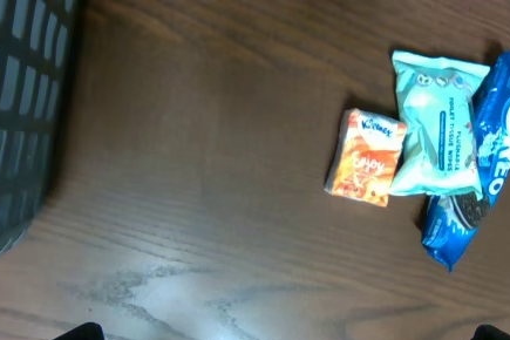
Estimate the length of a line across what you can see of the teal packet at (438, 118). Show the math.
Actual size ≈ 11.7 cm
Endpoints: (437, 194), (440, 58)
Size in the image = √((440 - 437)² + (194 - 58)²) = 136 px
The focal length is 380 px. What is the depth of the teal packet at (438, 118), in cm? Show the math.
Distance from the camera = focal length × actual size / size in the image = 380 × 11.7 / 136 = 32.7 cm
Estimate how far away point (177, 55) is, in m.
0.306
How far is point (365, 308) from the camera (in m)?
0.364
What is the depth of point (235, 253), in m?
0.336
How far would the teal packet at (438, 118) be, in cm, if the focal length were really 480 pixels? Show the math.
Distance from the camera = focal length × actual size / size in the image = 480 × 11.7 / 136 = 41.3 cm
